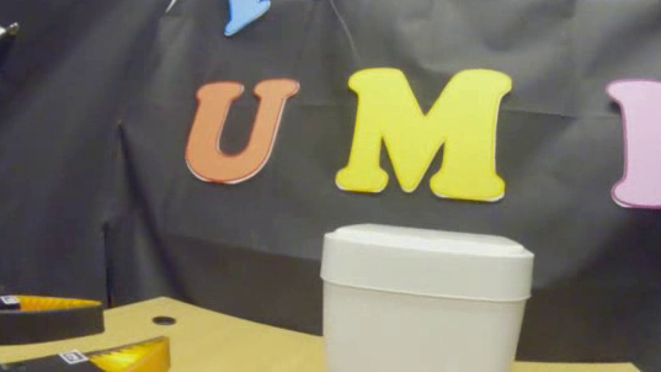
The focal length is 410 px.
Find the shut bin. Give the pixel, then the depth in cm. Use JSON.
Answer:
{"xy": [426, 343], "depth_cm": 31.6}

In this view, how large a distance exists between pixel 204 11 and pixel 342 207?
33.28 inches

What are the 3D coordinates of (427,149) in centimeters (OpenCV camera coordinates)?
(19.1, -8.4, 76.7)

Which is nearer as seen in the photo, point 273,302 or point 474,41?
point 474,41

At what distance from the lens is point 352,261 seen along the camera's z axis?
0.340 m

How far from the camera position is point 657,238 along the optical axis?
53.2cm

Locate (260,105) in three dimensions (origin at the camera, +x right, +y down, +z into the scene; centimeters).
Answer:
(-18.0, -22.2, 94.6)

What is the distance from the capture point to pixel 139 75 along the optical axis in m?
1.079

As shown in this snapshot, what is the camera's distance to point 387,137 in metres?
0.803

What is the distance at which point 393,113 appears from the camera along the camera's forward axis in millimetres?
804

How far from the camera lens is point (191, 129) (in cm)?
100.5

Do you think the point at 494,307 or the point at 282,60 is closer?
the point at 494,307

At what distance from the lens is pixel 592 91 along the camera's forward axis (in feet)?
2.092

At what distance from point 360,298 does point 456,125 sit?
53.2cm

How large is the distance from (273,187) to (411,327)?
612mm

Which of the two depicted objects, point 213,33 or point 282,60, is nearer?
point 282,60

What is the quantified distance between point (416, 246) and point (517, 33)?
2.240ft

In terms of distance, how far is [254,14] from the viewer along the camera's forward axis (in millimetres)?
1022
